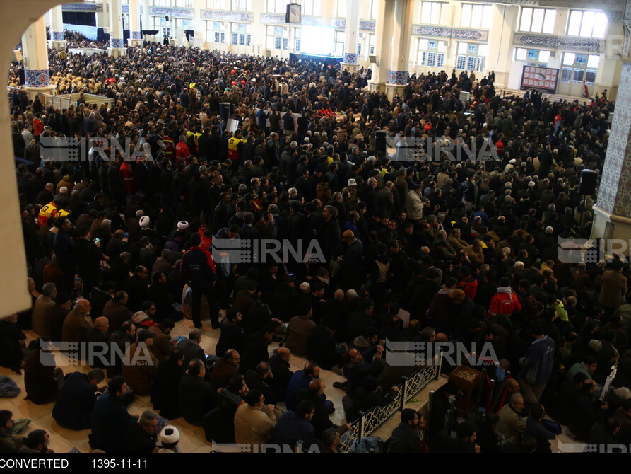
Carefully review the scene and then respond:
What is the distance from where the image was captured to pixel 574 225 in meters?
9.48

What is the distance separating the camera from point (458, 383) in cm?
571

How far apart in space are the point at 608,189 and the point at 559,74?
18.4m

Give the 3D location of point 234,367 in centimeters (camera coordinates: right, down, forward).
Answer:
(-69, 111, 518)

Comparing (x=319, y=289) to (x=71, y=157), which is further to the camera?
(x=71, y=157)

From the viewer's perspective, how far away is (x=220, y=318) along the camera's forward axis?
7135mm

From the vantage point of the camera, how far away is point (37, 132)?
1215 centimetres

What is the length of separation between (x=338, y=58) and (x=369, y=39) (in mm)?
2261

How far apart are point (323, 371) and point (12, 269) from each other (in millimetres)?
4667

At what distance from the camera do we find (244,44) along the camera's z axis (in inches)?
1504

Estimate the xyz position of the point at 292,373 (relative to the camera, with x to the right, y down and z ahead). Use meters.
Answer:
(-0.21, 1.26, 5.61)

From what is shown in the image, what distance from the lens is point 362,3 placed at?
3210 centimetres

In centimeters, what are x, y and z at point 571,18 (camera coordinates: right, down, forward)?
(1039, -883, 2444)

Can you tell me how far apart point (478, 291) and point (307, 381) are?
8.49 ft

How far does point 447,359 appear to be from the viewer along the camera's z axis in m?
6.06

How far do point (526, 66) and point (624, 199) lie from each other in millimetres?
19012

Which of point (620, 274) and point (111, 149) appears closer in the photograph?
point (620, 274)

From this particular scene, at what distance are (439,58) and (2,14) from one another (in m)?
29.8

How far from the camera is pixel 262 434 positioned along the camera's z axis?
4634 mm

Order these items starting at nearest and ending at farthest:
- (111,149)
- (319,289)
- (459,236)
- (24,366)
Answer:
(24,366) < (319,289) < (459,236) < (111,149)

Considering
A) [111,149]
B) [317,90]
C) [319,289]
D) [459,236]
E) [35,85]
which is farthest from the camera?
[317,90]

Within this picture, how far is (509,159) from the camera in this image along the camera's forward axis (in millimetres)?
12849
